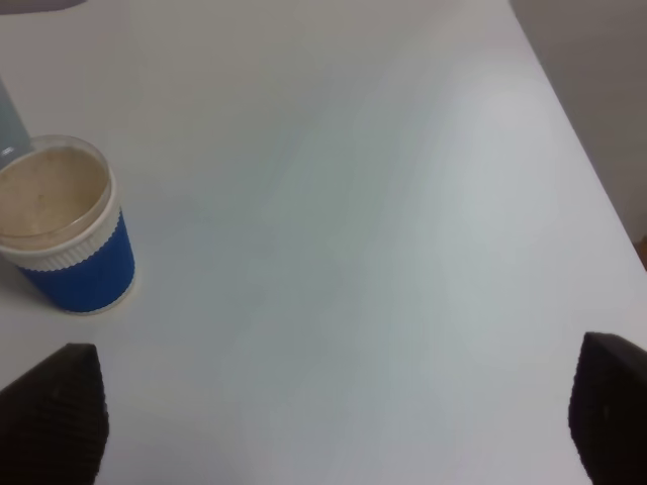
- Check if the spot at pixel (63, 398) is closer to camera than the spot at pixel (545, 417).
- Yes.
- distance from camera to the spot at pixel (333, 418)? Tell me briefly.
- It's roughly 35.9 cm from the lens.
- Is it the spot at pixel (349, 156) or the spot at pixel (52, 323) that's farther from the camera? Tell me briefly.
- The spot at pixel (349, 156) is deeper.
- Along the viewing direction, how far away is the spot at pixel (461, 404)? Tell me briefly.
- It's roughly 36.6 cm from the lens.
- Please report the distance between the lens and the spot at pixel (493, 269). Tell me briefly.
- I'd say 42.5 cm.
